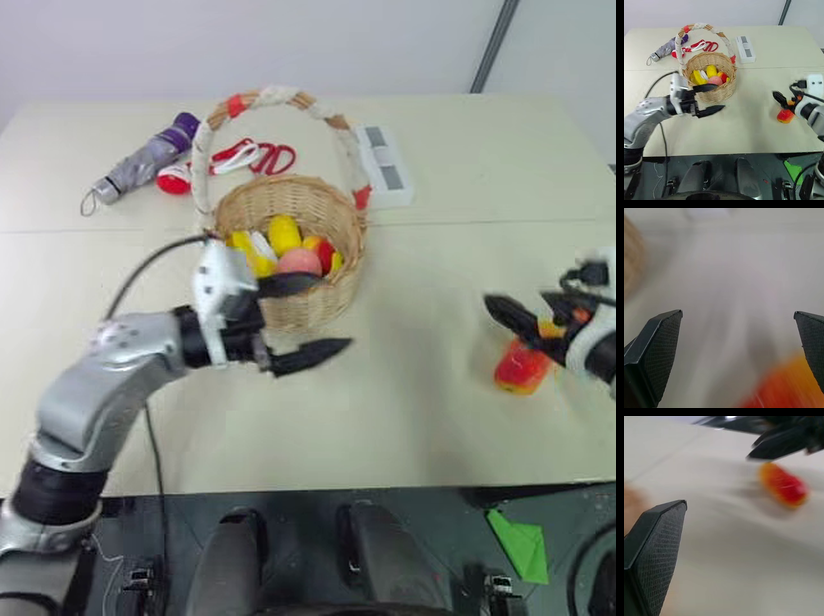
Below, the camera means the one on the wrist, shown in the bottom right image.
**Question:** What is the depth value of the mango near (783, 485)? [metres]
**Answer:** That's 0.331 m.

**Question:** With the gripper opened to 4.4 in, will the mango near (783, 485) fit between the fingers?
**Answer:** yep

